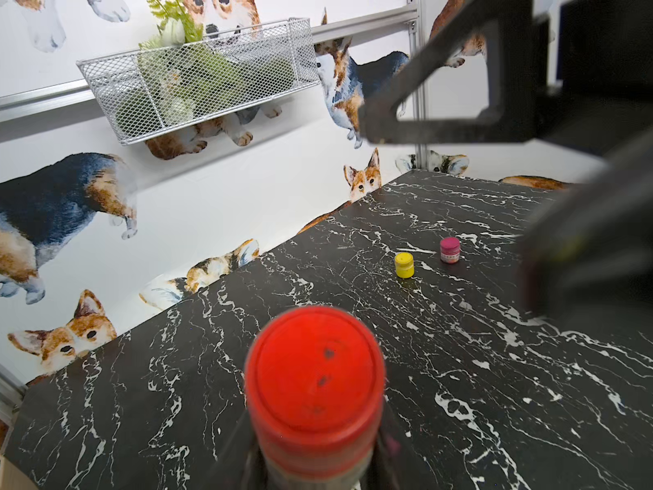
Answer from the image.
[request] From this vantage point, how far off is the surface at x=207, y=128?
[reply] 0.593 meters
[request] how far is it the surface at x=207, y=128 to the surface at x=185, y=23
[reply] 0.206 meters
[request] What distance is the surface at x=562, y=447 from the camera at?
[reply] 0.279 meters
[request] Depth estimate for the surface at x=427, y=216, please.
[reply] 0.672 meters
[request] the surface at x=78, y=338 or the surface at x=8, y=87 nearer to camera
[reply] The surface at x=8, y=87
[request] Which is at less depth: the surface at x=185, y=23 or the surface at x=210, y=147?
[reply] The surface at x=185, y=23
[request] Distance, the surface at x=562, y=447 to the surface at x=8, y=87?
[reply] 0.844 meters
